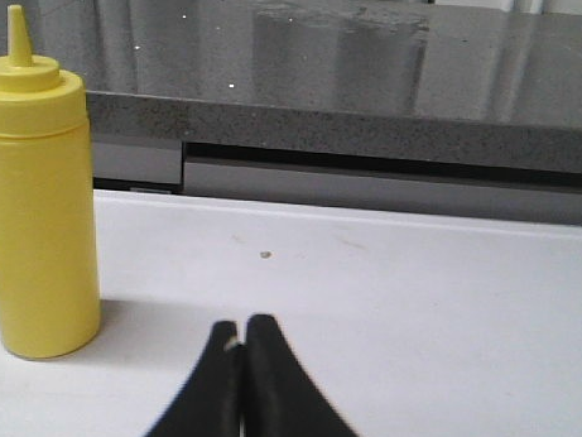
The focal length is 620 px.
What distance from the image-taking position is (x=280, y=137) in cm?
54.2

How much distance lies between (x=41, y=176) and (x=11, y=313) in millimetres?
95

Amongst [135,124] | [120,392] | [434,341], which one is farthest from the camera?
[135,124]

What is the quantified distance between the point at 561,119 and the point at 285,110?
0.24 metres

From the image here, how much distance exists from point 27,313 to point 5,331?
2.7cm

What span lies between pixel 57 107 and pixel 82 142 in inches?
0.98

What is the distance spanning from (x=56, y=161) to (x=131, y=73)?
29.5 cm

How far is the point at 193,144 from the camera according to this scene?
0.58m

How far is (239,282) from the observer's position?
0.46 metres

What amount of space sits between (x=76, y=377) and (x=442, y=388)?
0.22 meters

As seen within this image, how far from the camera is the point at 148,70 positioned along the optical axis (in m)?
0.60

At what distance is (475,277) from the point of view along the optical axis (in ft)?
1.64

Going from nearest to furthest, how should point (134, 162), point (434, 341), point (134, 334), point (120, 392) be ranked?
point (120, 392)
point (134, 334)
point (434, 341)
point (134, 162)

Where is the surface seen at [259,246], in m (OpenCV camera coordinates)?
(-0.026, 0.023, 0.508)

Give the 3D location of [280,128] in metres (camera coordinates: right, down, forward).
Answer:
(-0.009, -0.078, 0.538)

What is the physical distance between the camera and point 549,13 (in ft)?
3.53

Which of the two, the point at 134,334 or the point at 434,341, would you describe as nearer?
the point at 134,334

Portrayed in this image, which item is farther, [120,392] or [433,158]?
[433,158]

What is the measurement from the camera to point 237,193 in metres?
0.59

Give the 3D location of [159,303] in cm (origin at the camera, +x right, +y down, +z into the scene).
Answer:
(-9.1, 5.9, 42.9)

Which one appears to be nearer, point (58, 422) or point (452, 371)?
point (58, 422)

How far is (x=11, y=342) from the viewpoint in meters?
0.36

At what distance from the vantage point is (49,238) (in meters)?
0.32
